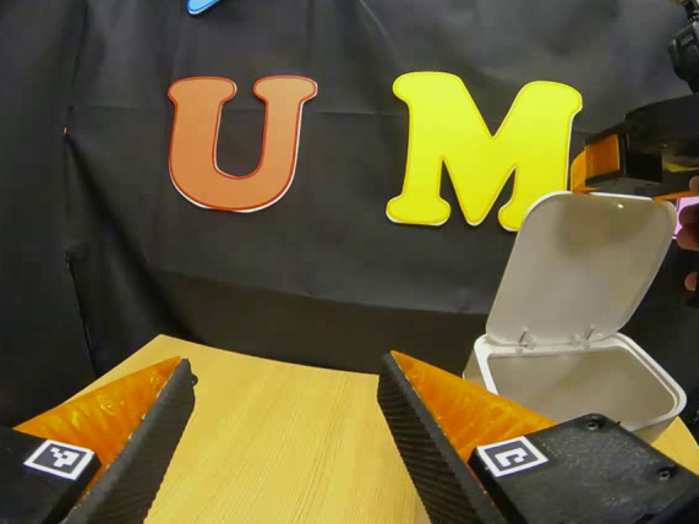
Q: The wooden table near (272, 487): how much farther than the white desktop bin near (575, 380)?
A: approximately 10.1 cm
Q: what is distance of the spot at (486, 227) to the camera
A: approximately 67.9 cm
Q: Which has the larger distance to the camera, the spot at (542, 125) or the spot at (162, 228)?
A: the spot at (162, 228)
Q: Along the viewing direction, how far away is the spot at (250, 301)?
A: approximately 75.0 cm
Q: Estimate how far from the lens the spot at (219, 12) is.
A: approximately 57.2 cm
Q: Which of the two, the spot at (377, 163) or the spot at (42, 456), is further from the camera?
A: the spot at (377, 163)
